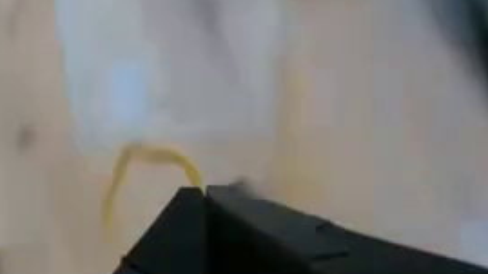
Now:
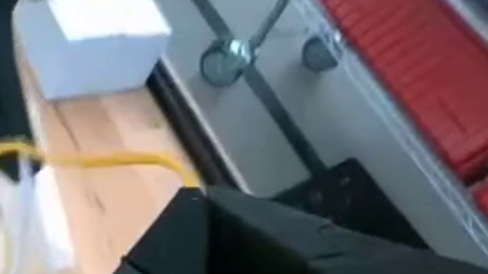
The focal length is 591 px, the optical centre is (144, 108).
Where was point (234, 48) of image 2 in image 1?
out of view
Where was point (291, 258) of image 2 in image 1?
on the gripper
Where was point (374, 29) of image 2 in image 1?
out of view
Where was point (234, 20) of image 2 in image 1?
out of view
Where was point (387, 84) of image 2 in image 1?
out of view
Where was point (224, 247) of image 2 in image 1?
on the gripper
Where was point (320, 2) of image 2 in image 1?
out of view
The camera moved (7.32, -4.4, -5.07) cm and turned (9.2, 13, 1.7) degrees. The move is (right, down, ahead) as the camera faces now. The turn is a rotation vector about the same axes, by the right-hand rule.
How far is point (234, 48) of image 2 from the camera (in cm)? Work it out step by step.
In image 1: out of view, so can't triangulate
Depth ≈ 163.9 cm
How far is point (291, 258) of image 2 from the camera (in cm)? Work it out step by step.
In image 1: it moves with the camera, so can't triangulate
Depth ≈ 7.1 cm
